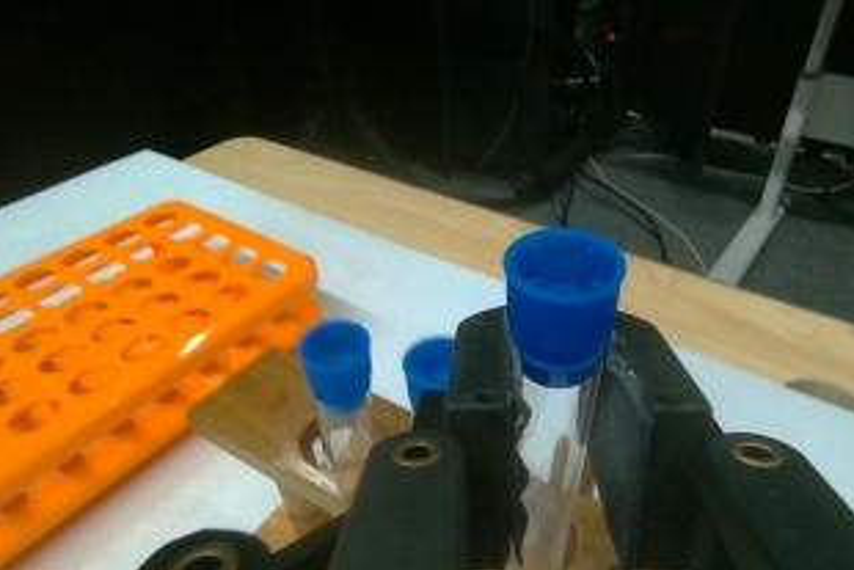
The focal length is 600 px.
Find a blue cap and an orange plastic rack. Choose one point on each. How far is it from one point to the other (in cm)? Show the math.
Blue cap: at (563, 262), depth ≈ 7.1 cm
Orange plastic rack: at (70, 359), depth ≈ 24.9 cm
Difference across the image ≈ 18.6 cm
Depth difference = 24.9 − 7.1 = 17.8 cm
Straight-line distance = √(difference across the image² + depth difference²) = √(18.6² + 17.8²) = 25.7 cm
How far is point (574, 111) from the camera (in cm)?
171.3
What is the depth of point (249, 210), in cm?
43.3
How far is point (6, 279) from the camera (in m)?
0.286
